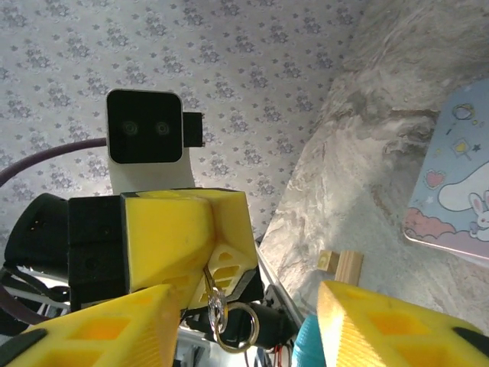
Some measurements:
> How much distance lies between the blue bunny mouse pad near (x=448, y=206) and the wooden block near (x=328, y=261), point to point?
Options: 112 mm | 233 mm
233 mm
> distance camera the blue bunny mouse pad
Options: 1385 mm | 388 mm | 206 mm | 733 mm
206 mm
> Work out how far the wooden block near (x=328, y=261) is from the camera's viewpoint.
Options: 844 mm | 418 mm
418 mm
